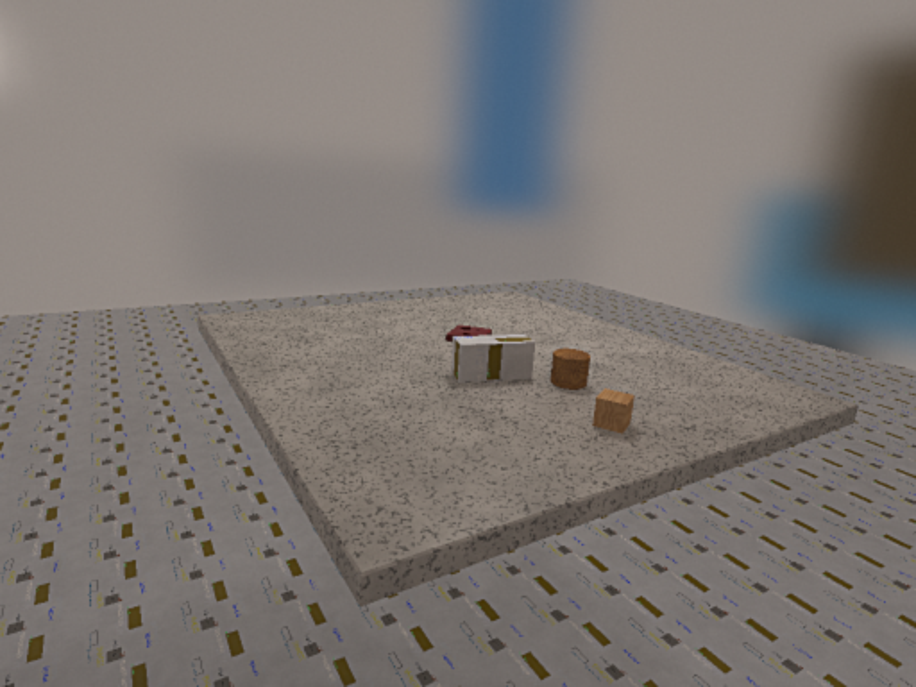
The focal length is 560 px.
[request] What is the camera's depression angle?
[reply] 17 degrees
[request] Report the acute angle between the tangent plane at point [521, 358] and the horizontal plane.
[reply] 90 degrees
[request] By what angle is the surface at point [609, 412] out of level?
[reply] 89 degrees
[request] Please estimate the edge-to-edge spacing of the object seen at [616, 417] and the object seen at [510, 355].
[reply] 13.8 cm
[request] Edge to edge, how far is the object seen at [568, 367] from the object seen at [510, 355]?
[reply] 2.6 cm
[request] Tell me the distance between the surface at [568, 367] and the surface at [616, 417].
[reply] 13.3 cm
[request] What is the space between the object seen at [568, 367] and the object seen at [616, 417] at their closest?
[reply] 8.4 cm
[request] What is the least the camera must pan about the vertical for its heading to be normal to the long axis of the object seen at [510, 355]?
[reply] 17 degrees
